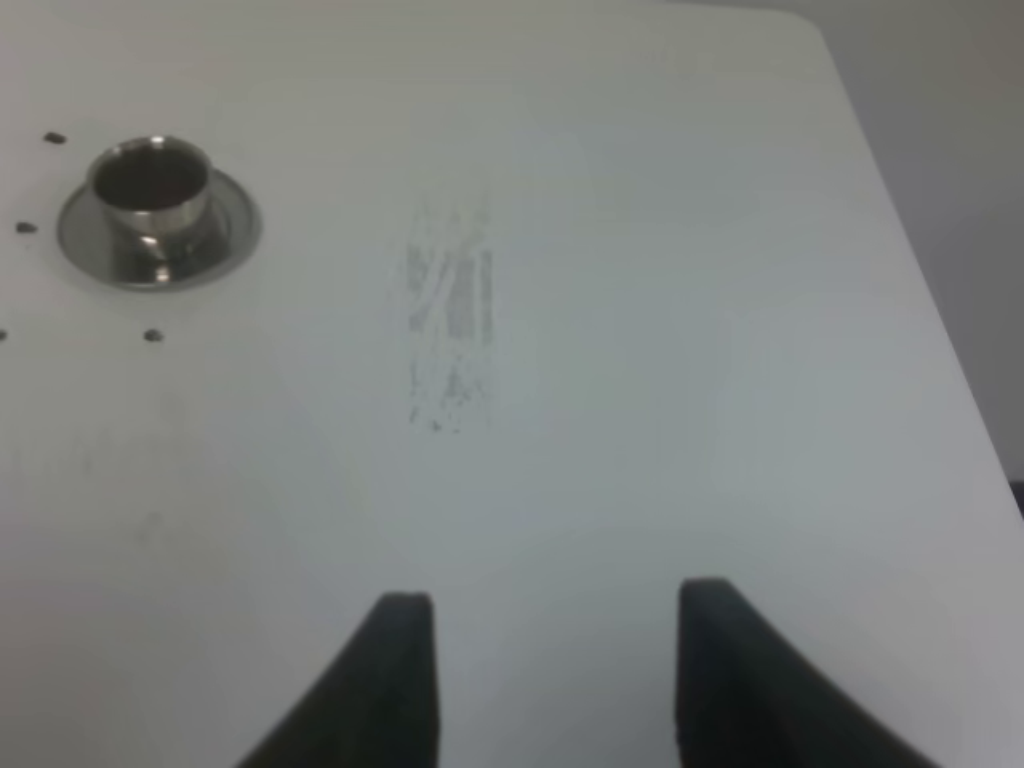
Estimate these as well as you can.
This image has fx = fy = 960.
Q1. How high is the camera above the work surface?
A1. 13.7 in

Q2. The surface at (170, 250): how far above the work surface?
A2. 0.6 in

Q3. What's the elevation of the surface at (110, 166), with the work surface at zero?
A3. 1.6 in

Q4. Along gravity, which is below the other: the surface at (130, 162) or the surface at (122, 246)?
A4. the surface at (122, 246)

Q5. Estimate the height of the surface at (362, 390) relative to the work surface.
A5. 0.0 in

